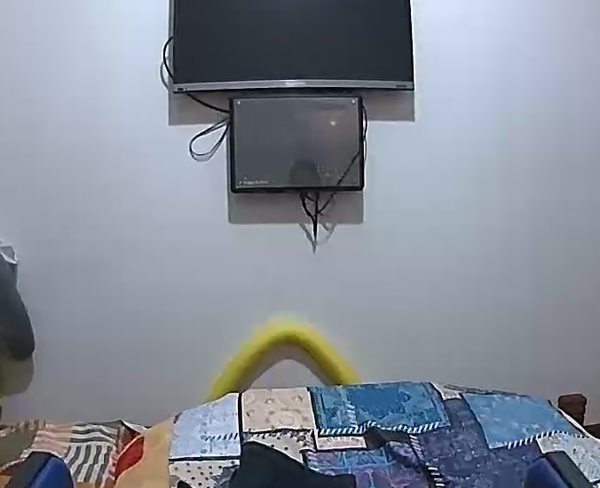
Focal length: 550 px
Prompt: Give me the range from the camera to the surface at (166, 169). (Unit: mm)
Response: approximately 1667 mm

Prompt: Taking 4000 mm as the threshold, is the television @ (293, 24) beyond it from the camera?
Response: no

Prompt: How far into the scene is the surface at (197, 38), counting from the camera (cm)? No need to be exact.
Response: approximately 156 cm

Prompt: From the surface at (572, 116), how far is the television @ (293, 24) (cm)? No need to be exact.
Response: approximately 101 cm

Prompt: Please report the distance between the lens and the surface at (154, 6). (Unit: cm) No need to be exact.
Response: approximately 161 cm

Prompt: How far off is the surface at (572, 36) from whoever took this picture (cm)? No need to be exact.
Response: approximately 170 cm

